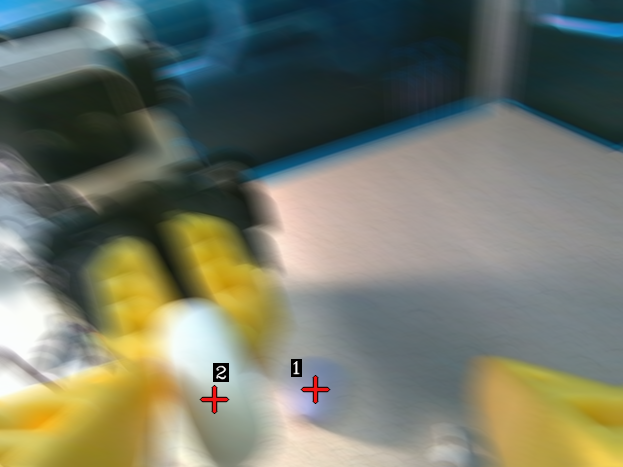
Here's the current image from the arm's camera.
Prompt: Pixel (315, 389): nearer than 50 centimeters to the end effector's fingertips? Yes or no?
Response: yes

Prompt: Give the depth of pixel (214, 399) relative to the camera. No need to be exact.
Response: 9 centimeters

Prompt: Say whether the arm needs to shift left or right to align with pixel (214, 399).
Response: left

